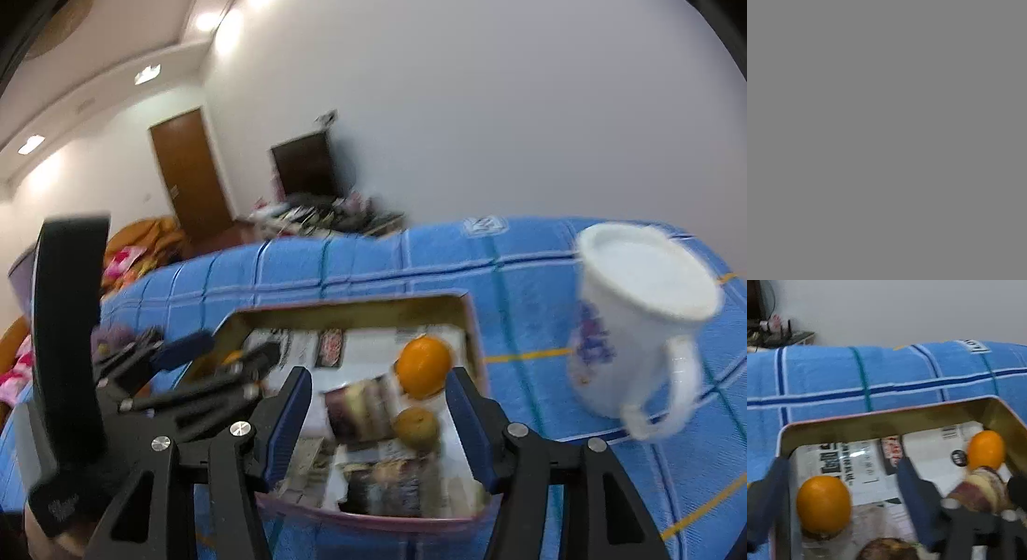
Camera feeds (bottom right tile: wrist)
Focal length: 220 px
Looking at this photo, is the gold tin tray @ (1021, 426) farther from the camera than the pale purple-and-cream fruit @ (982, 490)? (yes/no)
Yes
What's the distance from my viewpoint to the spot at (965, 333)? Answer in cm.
103.5
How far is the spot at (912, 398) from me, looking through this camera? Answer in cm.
20.9
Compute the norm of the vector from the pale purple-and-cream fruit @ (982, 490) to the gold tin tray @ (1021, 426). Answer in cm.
8.0
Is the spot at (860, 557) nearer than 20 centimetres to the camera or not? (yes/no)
Yes
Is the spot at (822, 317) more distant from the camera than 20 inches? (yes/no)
Yes
